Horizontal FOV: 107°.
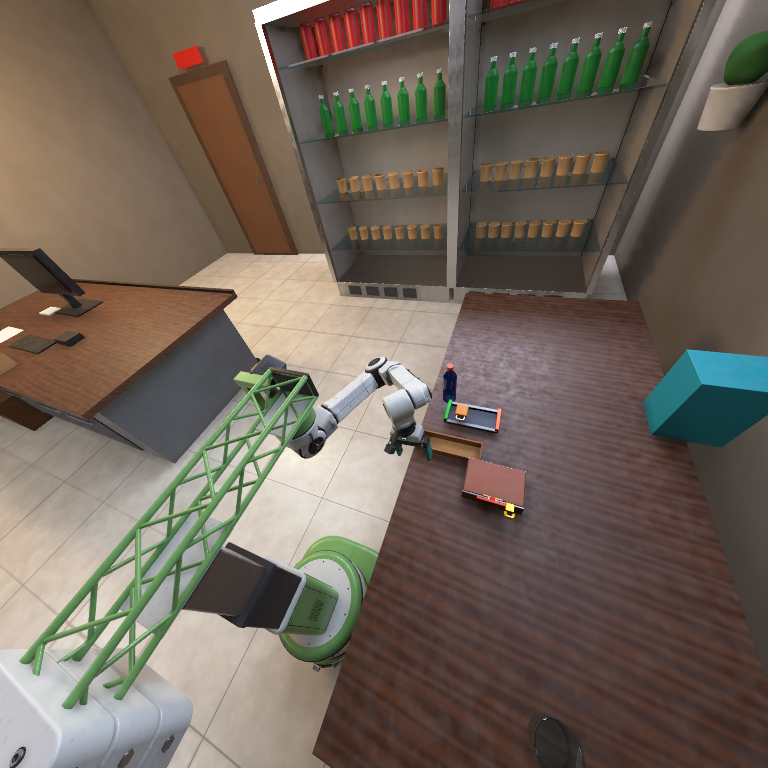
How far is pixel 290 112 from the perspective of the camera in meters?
2.673

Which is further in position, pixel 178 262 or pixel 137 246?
pixel 178 262

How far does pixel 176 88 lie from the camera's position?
3.975m

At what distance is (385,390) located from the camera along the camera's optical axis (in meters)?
2.691

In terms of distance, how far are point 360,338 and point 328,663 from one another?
2.703 metres

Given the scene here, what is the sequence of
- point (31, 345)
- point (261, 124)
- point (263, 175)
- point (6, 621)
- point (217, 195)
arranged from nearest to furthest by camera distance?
point (6, 621)
point (31, 345)
point (261, 124)
point (263, 175)
point (217, 195)

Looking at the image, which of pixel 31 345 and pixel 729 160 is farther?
pixel 31 345

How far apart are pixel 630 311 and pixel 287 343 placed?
3.194 metres

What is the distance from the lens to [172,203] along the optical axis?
491.7 cm

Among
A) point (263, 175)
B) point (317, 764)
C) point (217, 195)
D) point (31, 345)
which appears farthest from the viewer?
point (217, 195)

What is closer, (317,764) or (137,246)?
(317,764)

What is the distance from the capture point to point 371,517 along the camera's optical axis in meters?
1.930

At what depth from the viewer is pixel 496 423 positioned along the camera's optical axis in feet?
4.188

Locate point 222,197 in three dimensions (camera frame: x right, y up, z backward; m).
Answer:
(-2.898, 3.347, -5.062)

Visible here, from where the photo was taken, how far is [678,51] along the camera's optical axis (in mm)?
1788

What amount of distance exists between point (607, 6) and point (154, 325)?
4310 mm

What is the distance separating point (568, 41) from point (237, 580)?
4.074 meters

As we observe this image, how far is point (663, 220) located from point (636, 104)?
3.225 ft

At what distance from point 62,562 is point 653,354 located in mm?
4047

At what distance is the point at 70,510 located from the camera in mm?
2336

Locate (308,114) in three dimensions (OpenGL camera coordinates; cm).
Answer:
(-77.3, 275.9, -288.7)

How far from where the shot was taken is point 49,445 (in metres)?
2.894

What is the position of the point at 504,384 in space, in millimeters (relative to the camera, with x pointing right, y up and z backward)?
(631, -3, -1476)
